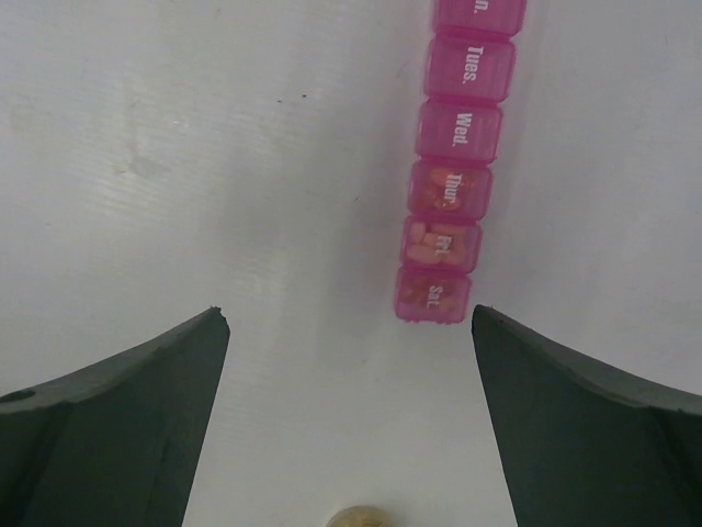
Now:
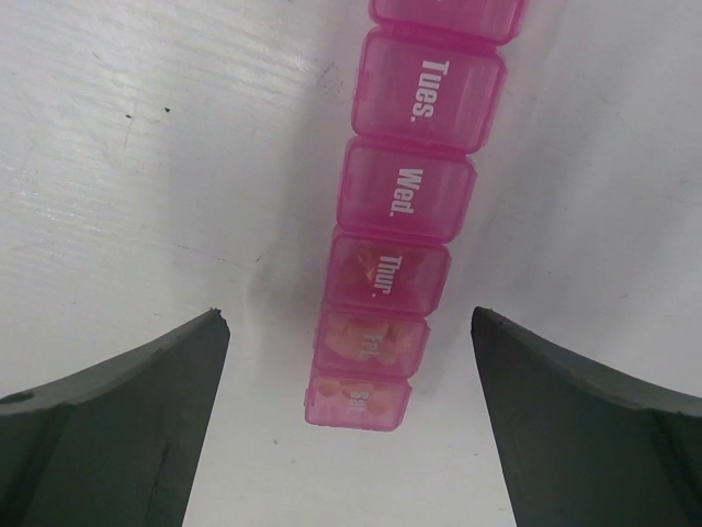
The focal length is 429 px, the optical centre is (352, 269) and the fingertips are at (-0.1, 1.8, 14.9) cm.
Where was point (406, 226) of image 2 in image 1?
[463, 153]
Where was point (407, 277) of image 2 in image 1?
[465, 191]
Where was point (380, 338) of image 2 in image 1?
[449, 239]
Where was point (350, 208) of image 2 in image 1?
[426, 141]
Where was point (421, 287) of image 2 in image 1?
[475, 198]
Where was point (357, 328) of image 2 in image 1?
[432, 234]
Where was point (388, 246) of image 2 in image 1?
[452, 168]
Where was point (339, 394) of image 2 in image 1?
[420, 291]
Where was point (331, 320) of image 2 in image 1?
[413, 228]
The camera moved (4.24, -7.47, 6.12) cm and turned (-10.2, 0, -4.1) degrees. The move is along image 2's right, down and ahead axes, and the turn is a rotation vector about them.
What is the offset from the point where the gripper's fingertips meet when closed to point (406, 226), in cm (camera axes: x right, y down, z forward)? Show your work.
In image 1: (463, 153)
Lens distortion: small
Corrected for the turn = (463, 153) rotated by (10.2, 0, 4.1) degrees = (482, 75)
Parallax in y = 75 − 226 = -151 px
Pixels from centre = 75 − 269 = -194 px
Depth = (focal length × move down − pixels from centre × move ahead) / parallax = (429 × (-7.47) − (-194) × 6.12) / (-151) = (-3204.63 − (-1187.28)) / (-151) = -2017.35 / (-151) = 13.4 cm
Right of the camera = (x − centre x) × depth / focal length = (406 − 352) × 13.4 / 429 = 1.7 cm
Down from the camera = (y − centre y) × depth / focal length = (226 − 269) × 13.4 / 429 = -1.3 cm
From the fingertips = (right, down, depth) − fingertips = (1.7, -1.3, 13.4) − (-0.1, 1.8, 14.9) = (1.8, -3.1, -1.5) cm
Between the fingers? no
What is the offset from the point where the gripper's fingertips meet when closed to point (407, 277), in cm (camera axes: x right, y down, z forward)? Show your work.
In image 1: (465, 191)
Lens distortion: small
Corrected for the turn = (465, 191) rotated by (10.2, 0, 4.1) degrees = (479, 118)
Parallax in y = 118 − 277 = -159 px
Pixels from centre = 118 − 269 = -151 px
Depth = (focal length × move down − pixels from centre × move ahead) / parallax = (429 × (-7.47) − (-151) × 6.12) / (-159) = (-3204.63 − (-924.12)) / (-159) = -2280.51 / (-159) = 14.3 cm
Right of the camera = (x − centre x) × depth / focal length = (407 − 352) × 14.3 / 429 = 1.8 cm
Down from the camera = (y − centre y) × depth / focal length = (277 − 269) × 14.3 / 429 = 0.3 cm
From the fingertips = (right, down, depth) − fingertips = (1.8, 0.3, 14.3) − (-0.1, 1.8, 14.9) = (1.9, -1.5, -0.6) cm
Between the fingers? maybe
